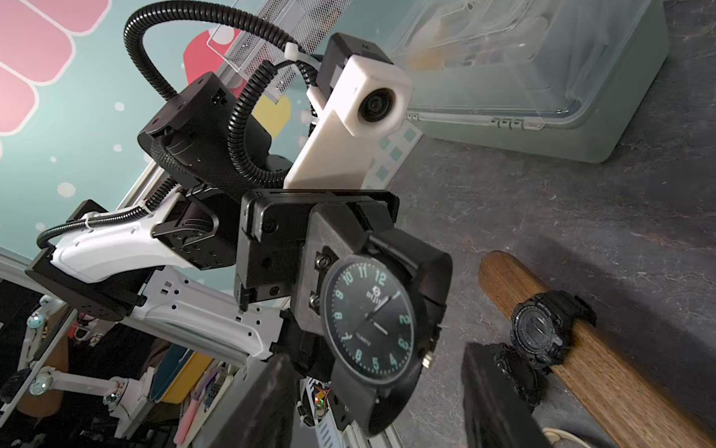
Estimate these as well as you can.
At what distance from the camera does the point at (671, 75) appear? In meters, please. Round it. 0.41m
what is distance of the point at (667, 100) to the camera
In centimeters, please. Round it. 40cm
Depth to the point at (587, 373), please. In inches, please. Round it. 11in
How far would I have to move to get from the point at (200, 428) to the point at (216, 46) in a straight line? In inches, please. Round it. 33in
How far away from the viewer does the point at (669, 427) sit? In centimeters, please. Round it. 23cm
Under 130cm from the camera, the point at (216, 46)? Yes
